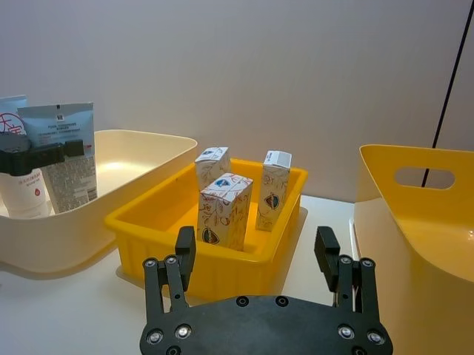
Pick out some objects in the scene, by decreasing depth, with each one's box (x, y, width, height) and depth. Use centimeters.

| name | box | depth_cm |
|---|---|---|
| cream plastic bin | [0, 130, 197, 144] | 63.6 |
| yellow plastic bin | [355, 145, 119, 210] | 40.2 |
| white tube | [0, 169, 50, 49] | 39.6 |
| small white box | [195, 147, 35, 44] | 37.7 |
| small white box | [256, 151, 36, 80] | 36.9 |
| yellow plastic bin | [105, 159, 202, 141] | 36.5 |
| small white box | [197, 173, 56, 78] | 28.2 |

